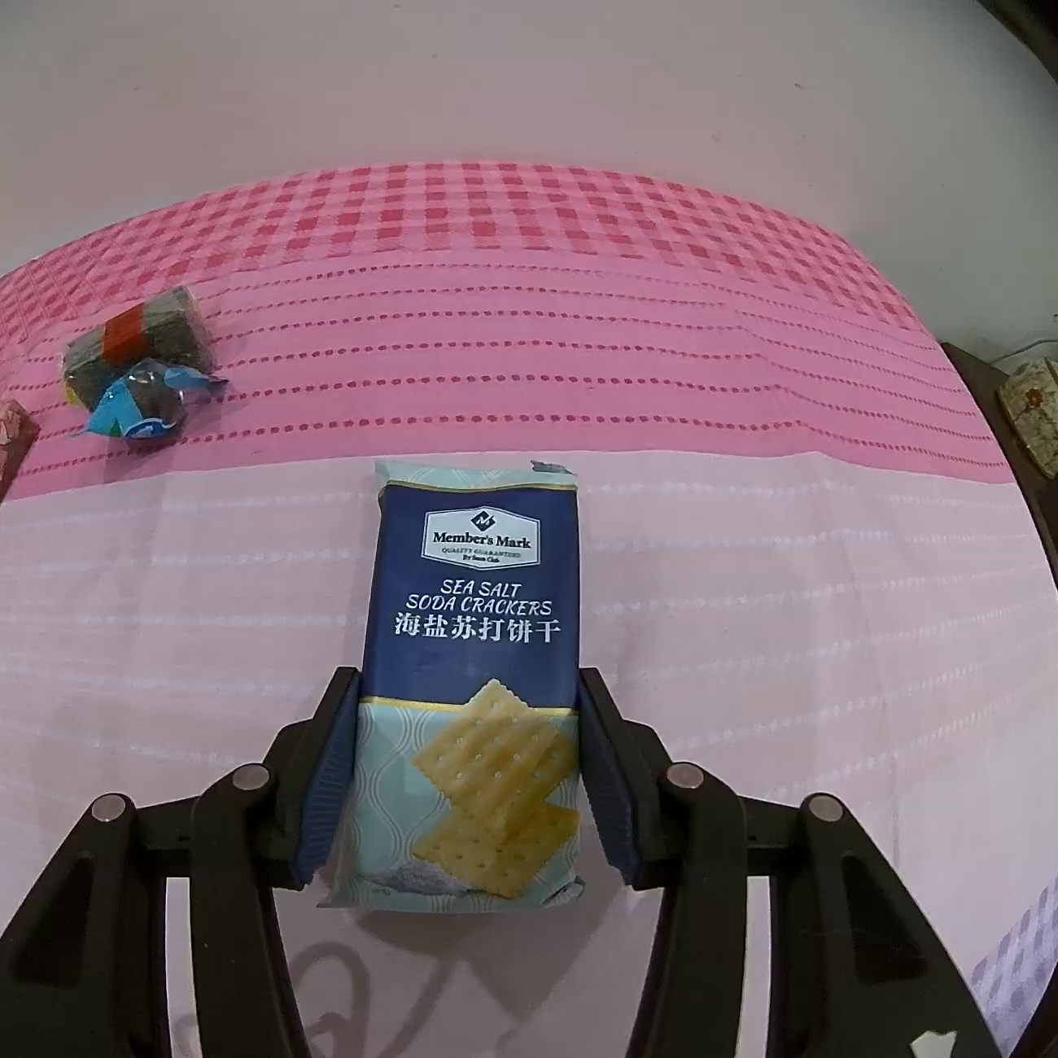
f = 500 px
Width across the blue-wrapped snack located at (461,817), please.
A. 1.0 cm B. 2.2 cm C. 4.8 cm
C
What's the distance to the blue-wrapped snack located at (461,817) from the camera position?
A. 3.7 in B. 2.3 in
A
